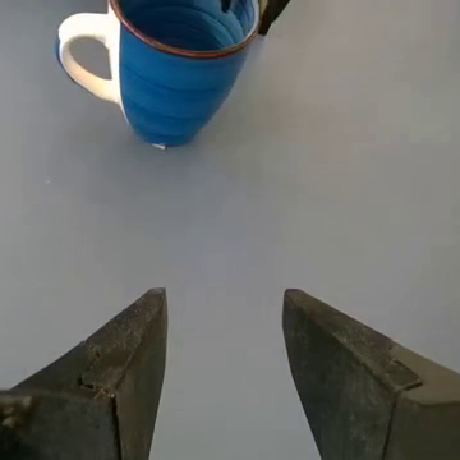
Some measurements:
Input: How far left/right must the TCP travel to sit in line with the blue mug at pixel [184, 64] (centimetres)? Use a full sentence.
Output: The lateral move that lines the hand up with the blue mug at pixel [184, 64] is 1.3 centimetres left.
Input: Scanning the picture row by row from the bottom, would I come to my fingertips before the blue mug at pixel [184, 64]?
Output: Yes.
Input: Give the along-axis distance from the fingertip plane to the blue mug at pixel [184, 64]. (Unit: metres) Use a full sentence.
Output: The remaining forward travel before the fingers are even with the blue mug at pixel [184, 64] is 0.136 metres.
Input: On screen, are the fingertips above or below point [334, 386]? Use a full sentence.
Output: The fingertips appear above point [334, 386] in the image.
